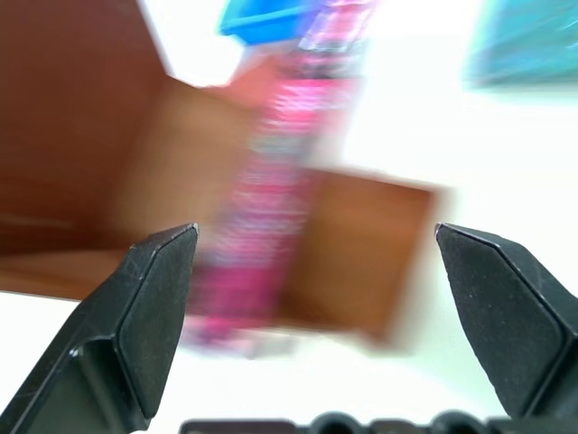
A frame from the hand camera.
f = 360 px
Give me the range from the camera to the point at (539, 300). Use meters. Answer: ~0.065 m
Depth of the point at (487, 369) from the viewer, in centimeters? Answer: ~8.0 cm
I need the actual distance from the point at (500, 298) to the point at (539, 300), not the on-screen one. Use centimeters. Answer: ~1.1 cm
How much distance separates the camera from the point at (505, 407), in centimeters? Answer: ~7.3 cm
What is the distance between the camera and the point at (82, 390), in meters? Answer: ~0.057 m
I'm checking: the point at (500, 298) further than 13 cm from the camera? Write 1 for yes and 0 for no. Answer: 0
